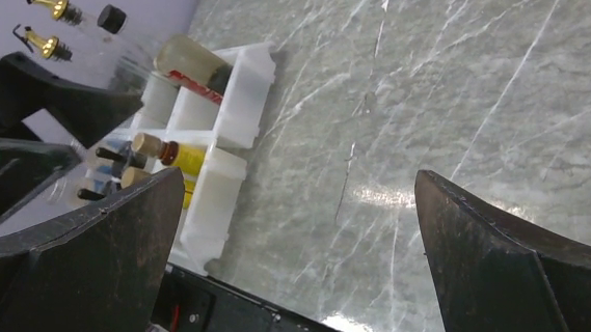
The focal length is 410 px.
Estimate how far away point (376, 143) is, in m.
0.491
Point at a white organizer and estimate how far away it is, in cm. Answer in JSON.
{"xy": [175, 114], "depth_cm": 64.5}
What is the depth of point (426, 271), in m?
0.401
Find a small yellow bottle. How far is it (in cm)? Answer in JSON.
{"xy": [186, 158], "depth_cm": 56.4}
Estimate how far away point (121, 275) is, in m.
0.103
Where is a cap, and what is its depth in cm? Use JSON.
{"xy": [144, 143], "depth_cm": 52.5}
